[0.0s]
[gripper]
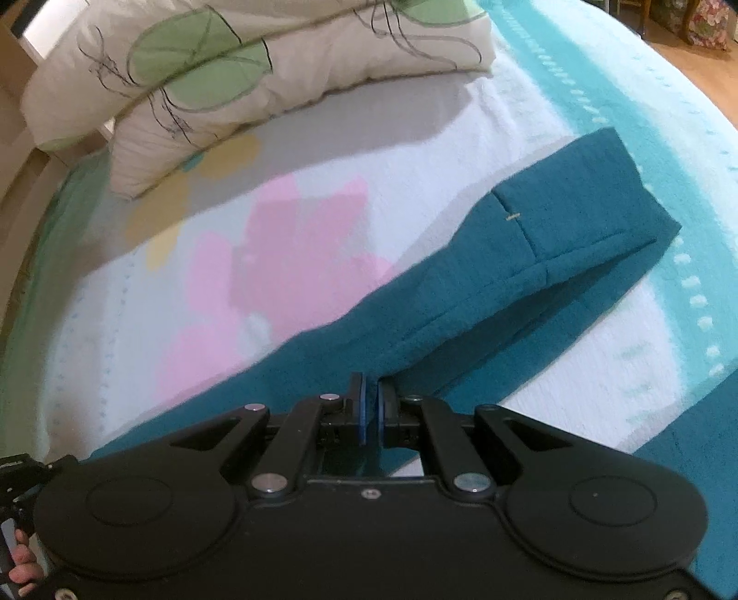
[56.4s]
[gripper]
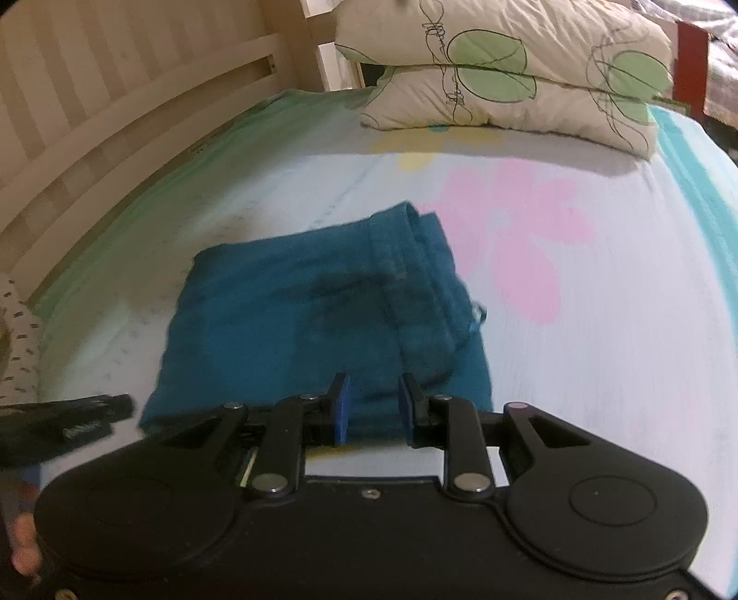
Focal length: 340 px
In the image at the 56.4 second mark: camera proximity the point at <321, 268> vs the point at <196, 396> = The point at <196, 396>
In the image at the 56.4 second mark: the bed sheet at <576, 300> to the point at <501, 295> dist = 0.070 m
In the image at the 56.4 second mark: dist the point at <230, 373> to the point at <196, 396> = 0.036 m
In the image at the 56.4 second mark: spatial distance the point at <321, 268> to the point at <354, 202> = 0.180 m
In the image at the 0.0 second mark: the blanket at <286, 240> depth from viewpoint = 0.288 m
